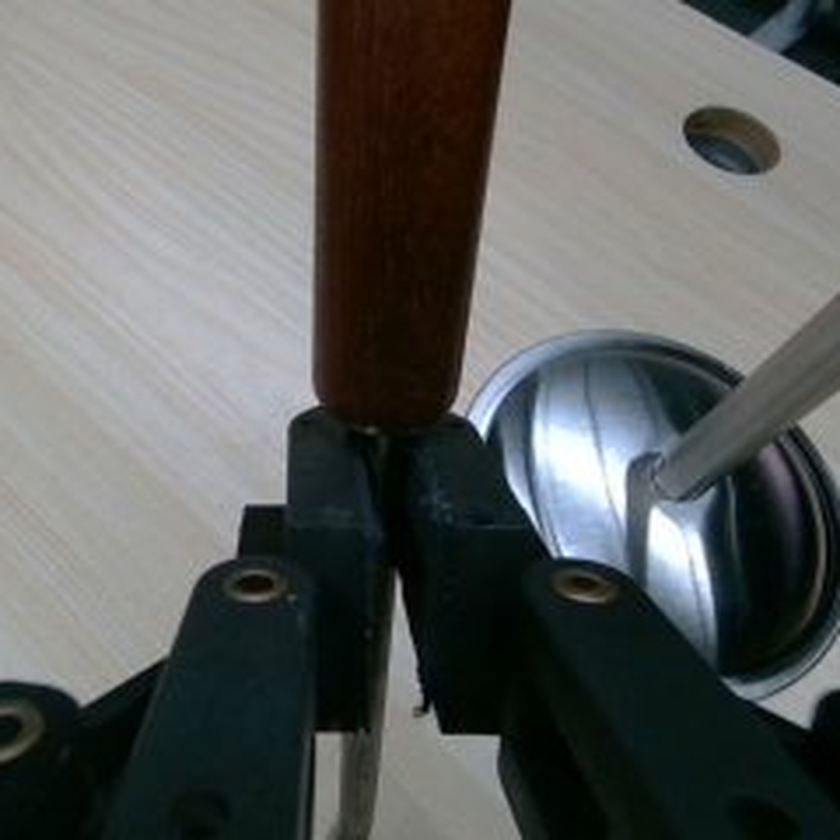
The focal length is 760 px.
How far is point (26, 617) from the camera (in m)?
0.247
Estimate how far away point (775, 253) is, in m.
0.347
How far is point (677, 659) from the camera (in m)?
0.061
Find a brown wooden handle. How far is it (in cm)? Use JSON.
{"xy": [407, 50], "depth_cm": 6.9}
